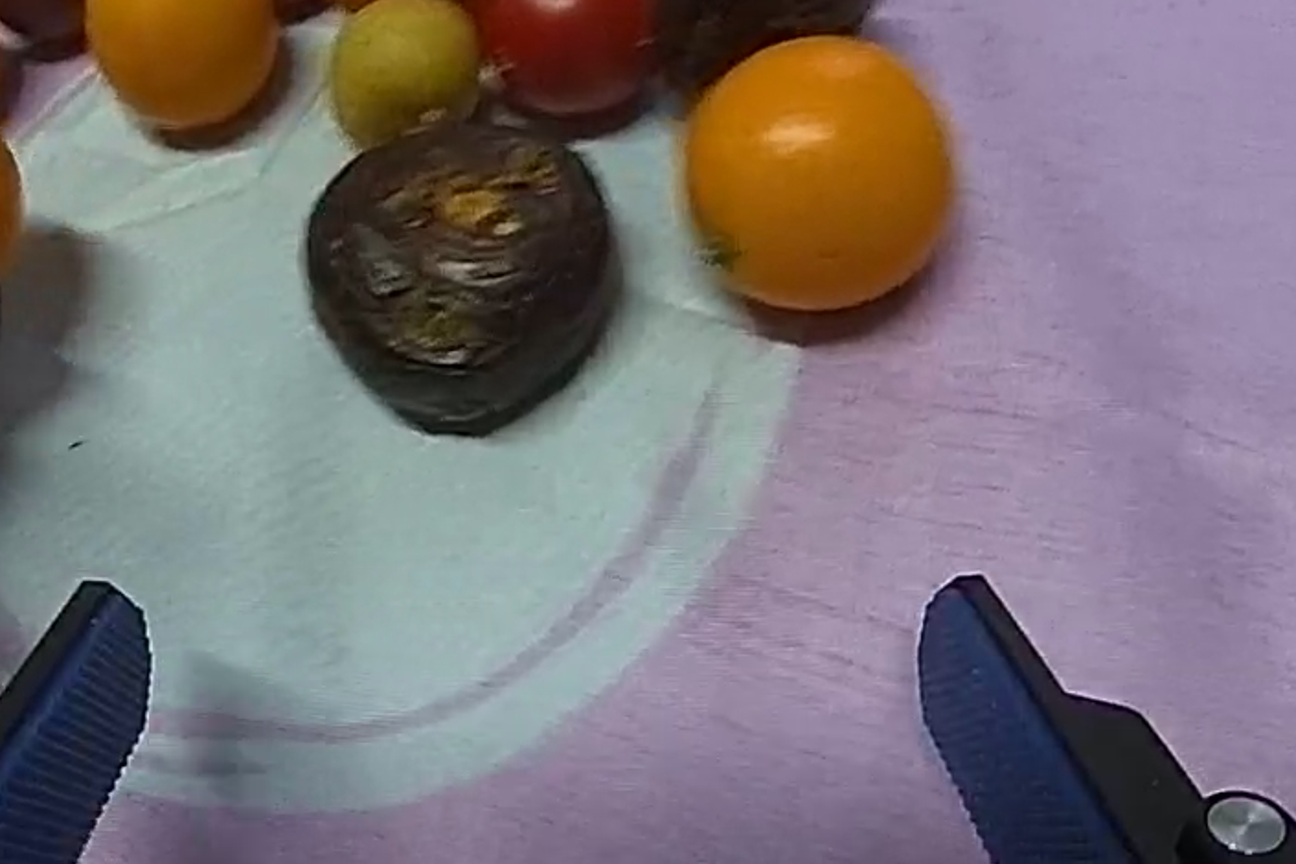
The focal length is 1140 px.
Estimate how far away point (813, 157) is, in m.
0.141
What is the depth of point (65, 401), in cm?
17.0
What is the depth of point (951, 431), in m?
0.147
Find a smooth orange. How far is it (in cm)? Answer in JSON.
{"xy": [818, 166], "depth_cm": 14.0}
